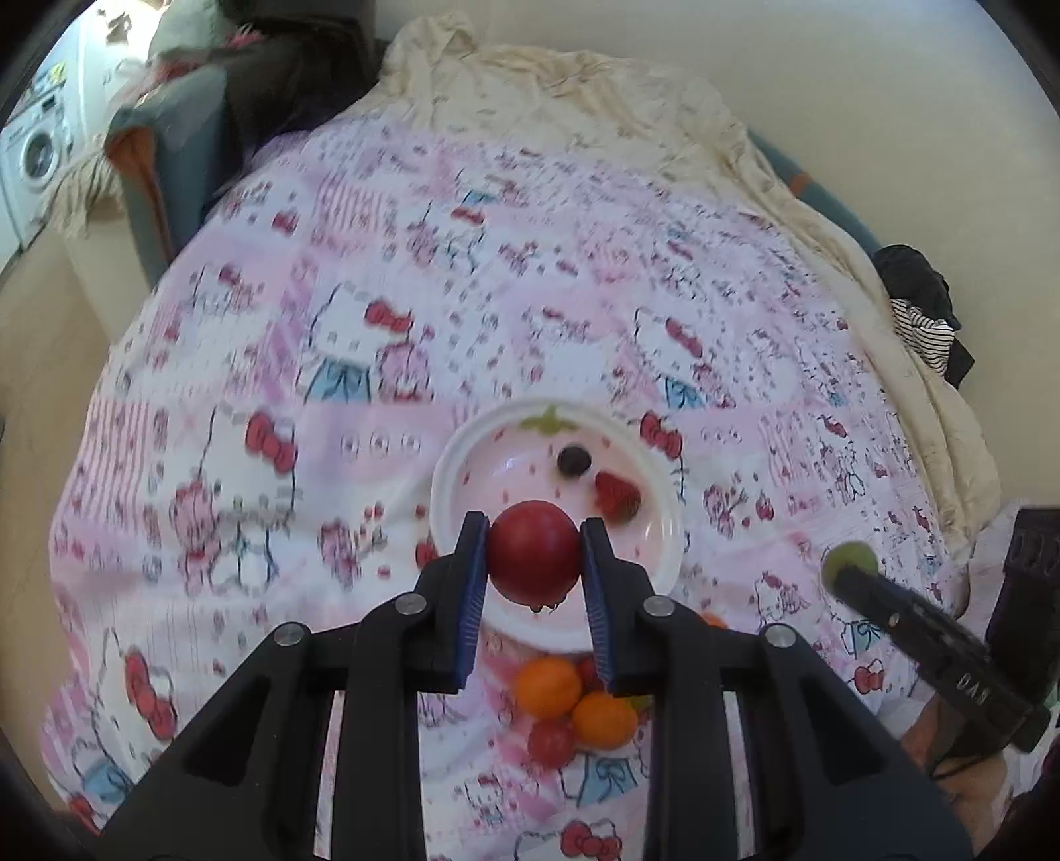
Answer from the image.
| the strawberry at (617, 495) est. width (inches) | 1.5 |
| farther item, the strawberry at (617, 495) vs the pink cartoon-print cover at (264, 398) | strawberry |
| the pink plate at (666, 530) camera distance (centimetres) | 31.6 |
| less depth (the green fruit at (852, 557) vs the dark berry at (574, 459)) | green fruit |
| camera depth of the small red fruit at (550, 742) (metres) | 0.188 |
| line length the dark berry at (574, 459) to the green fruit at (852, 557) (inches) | 8.7 |
